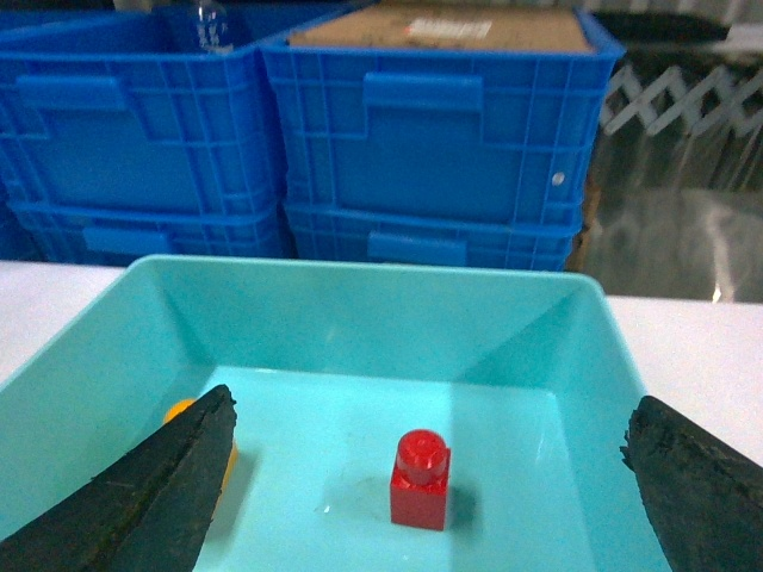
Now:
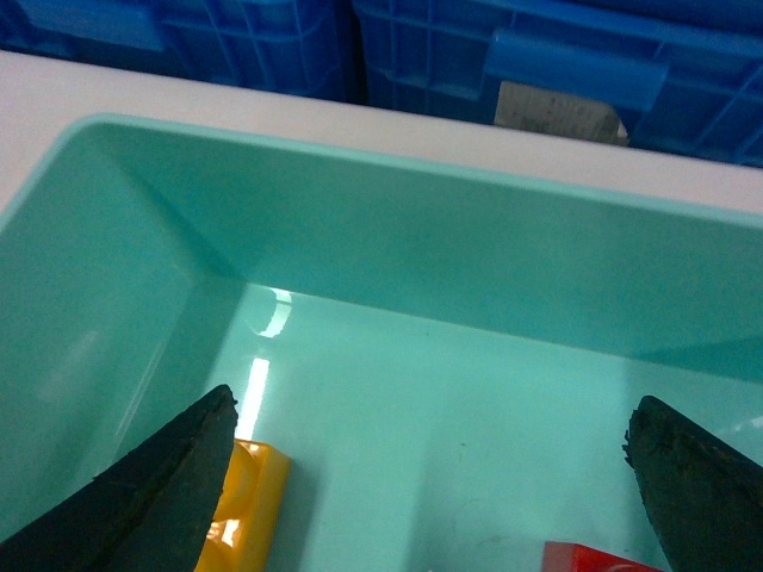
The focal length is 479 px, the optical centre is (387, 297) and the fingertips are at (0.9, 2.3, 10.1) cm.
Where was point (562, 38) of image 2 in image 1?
[406, 233]
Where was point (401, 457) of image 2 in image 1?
[310, 444]
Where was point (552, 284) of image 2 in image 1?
[406, 334]
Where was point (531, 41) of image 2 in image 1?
[390, 235]
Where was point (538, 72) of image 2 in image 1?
[397, 251]
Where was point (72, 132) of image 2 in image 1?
[135, 264]
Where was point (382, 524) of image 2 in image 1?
[295, 479]
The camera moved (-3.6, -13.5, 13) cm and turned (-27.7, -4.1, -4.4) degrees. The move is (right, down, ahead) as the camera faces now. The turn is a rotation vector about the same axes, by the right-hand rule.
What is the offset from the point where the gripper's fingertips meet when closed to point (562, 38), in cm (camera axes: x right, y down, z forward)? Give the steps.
In image 1: (406, 233)
Lens distortion: small
Without the rotation = (406, 233) rotated by (27.7, 4.1, 4.4) degrees = (465, -40)
Shift in x = 465 − 562 = -97 px
Pixels from centre = 465 − 387 = 78 px
Depth = (focal length × move right − pixels from centre × move ahead) ÷ shift = (479 × (-3.6) − 78 × 13) ÷ (-97) = (-1724.4 − 1014) ÷ (-97) = -2738.4 ÷ (-97) = 28.2 cm
Right of the camera ≈ 10.4 cm
Down from the camera ≈ -15.5 cm
Offset = (right, down, depth) − fingertips = (10.4, -15.5, 28.2) − (0.9, 2.3, 10.1) = (9.5, -17.8, 18.1) cm
Is that point where the fingertips would close? no
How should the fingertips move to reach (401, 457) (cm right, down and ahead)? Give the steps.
In image 1: (310, 444)
Lens distortion: small
Without the rotation = (310, 444) rotated by (27.7, 4.1, 4.4) degrees = (345, 202)
Shift in y = 202 − 457 = -255 px
Pixels from centre = 202 − 297 = -95 px
Depth = (focal length × move down − pixels from centre × move ahead) ÷ shift = (479 × (-13.5) − (-95) × 13) ÷ (-255) = (-6466.5 − (-1235)) ÷ (-255) = -5231.5 ÷ (-255) = 20.5 cm
Right of the camera = (x − centre x) × depth ÷ focal length = (401 − 387) × 20.5 ÷ 479 = 0.6 cm
Down from the camera = (y − centre y) × depth ÷ focal length = (457 − 297) × 20.5 ÷ 479 = 6.8 cm
Offset = (right, down, depth) − fingertips = (0.6, 6.8, 20.5) − (0.9, 2.3, 10.1) = (-0.3, 4.5, 10.4) cm
Is that point where the fingertips would close? no
